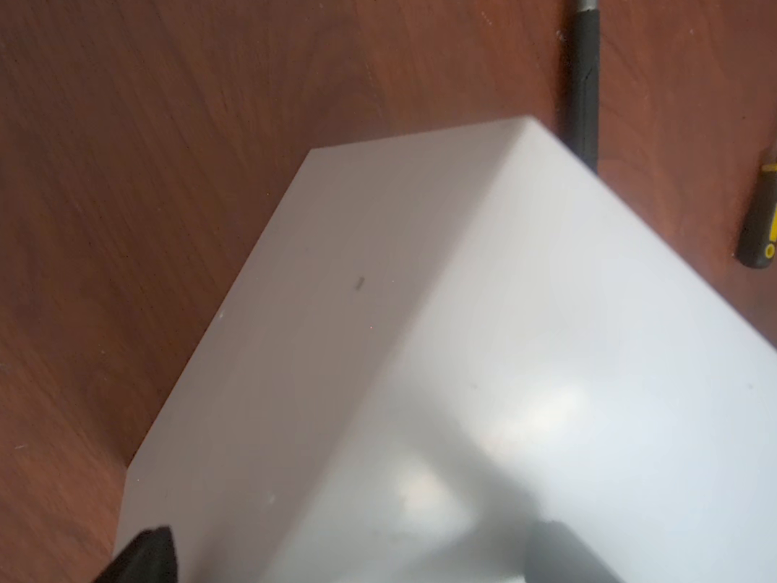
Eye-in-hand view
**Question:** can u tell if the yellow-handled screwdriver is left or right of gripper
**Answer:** My answer: right.

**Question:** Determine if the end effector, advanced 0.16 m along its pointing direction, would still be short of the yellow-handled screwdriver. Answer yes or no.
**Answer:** yes

